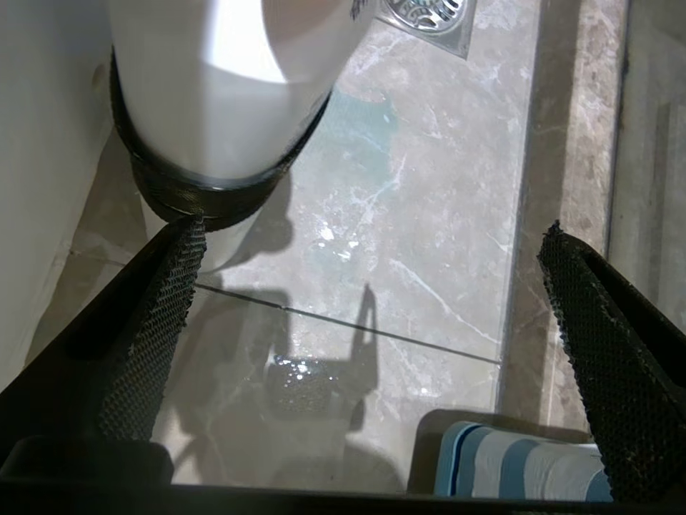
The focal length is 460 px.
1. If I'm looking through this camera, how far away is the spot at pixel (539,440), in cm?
about 23.7 centimetres
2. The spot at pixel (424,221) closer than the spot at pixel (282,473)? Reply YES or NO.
NO
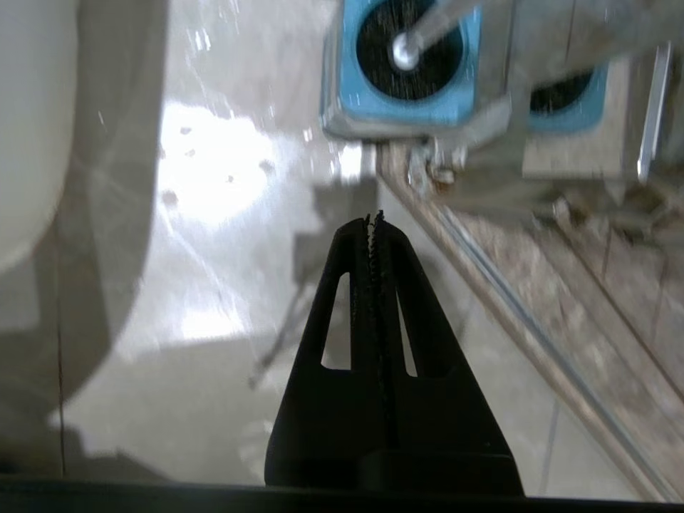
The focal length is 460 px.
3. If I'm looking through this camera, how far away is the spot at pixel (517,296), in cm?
about 51.4 centimetres
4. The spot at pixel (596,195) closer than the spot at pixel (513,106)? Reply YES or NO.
YES
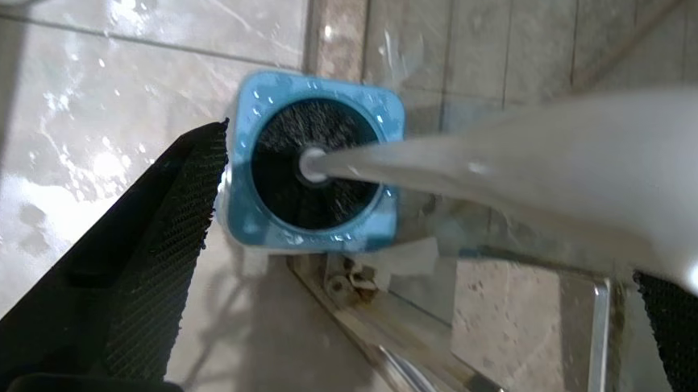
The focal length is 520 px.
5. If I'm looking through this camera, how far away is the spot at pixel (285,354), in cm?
about 48.0 centimetres
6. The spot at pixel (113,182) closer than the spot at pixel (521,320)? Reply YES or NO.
NO
